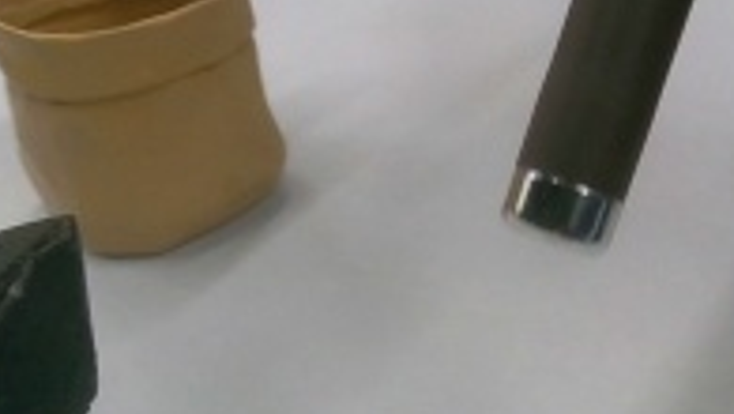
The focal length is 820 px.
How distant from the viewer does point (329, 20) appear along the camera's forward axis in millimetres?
408

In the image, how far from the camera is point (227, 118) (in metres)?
0.25

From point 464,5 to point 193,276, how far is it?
0.23m

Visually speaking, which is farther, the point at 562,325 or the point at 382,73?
the point at 382,73

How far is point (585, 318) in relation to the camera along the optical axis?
0.24 meters

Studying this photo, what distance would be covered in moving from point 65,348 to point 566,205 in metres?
0.08

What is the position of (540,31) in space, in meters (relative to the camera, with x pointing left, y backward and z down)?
(-0.085, -0.398, -0.086)

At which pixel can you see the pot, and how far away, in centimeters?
(133, 114), 23.1 centimeters

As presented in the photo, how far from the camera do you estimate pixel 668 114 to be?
33.4 centimetres

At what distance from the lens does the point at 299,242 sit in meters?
0.27

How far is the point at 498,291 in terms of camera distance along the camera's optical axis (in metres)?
0.25

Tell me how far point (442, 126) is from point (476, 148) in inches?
0.81

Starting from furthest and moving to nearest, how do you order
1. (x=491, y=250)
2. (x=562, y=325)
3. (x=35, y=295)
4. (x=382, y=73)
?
(x=382, y=73) → (x=491, y=250) → (x=562, y=325) → (x=35, y=295)

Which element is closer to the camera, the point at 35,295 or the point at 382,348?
the point at 35,295

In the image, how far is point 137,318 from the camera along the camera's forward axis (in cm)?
24.0

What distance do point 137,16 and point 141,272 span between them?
0.09 m

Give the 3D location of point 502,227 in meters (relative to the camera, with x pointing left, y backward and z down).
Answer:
(-0.046, -0.275, 0.007)

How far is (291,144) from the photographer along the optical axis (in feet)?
1.04
